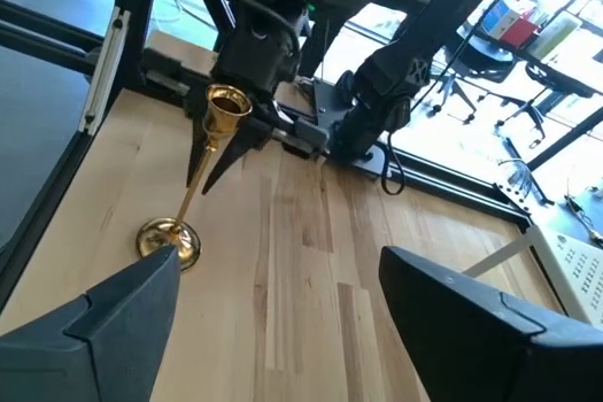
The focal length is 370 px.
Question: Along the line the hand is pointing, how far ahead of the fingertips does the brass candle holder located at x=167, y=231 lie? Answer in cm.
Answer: 25.9 cm

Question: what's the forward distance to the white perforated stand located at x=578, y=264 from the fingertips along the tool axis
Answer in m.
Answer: 0.227 m

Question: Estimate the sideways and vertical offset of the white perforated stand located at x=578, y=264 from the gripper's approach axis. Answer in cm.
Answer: 31.4 cm to the right / 13.7 cm down

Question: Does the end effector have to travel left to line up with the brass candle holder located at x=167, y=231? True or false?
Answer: true

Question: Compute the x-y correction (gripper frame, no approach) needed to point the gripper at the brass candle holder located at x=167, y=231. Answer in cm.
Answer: 10.1 cm to the left / 11.6 cm down

